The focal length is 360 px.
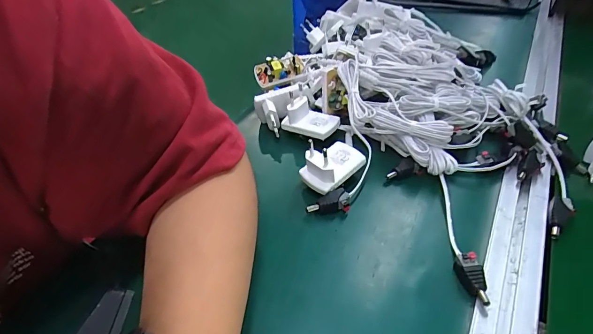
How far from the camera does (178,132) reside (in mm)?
246

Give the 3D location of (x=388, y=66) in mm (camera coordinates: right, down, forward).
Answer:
(105, -114, 412)

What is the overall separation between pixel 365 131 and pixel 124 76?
0.827ft

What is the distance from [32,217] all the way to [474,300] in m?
0.30

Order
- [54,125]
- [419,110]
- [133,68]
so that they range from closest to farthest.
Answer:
[54,125] → [133,68] → [419,110]

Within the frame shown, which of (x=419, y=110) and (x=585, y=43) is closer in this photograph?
(x=419, y=110)

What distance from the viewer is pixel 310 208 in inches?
12.81

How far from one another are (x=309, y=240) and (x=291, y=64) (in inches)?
8.73

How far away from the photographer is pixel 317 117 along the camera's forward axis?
0.41 m

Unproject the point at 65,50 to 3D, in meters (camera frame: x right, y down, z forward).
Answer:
(-0.115, -0.058, 0.181)

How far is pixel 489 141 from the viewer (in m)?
0.40

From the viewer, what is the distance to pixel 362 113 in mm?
373

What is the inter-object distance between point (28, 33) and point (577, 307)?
585mm

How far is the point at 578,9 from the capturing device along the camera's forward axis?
0.65 meters

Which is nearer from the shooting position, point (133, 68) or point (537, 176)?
point (133, 68)

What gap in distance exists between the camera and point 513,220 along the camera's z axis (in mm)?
320

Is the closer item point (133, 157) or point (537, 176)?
point (133, 157)

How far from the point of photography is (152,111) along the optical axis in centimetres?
23.6

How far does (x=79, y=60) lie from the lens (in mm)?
188

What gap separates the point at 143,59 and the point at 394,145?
0.26 m

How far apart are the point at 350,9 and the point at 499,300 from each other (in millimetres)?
492

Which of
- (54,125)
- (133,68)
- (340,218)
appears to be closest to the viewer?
(54,125)

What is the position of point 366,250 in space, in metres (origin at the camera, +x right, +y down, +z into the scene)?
(0.058, 0.069, 0.301)
